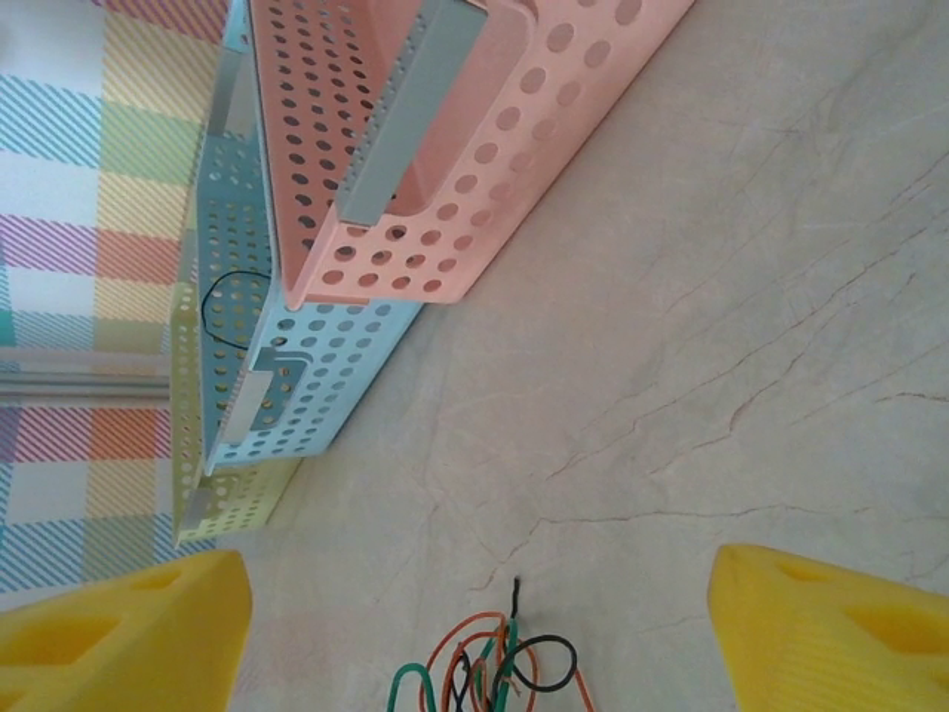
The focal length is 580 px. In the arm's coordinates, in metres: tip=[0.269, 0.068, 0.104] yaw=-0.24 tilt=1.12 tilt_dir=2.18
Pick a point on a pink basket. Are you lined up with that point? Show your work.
Pink basket: at (549, 66)
Going straight down, the gripper lands at: (799, 533)
Gap right in the image: about -0.039 m
Gap up in the image: about 0.137 m
Image right, in the arm's axes = (cos(yaw), sin(yaw)) = (cos(-0.24), sin(-0.24)) = (0.971, -0.238)
Image up, in the arm's axes = (-sin(yaw), cos(yaw)) = (0.238, 0.971)
Move = gap right * image right + gap up * image up = -0.039 * (0.971, -0.238) + 0.137 * (0.238, 0.971) = (-0.005, 0.142) m
New position = tip + move = (0.269, 0.068) + (-0.005, 0.142) = (0.264, 0.210) m
Length of the move = sqrt((-0.005)^2 + 0.142^2) = 0.142 m
Lined up (within 0.02 m)? 0.142 >= 0.02, so no
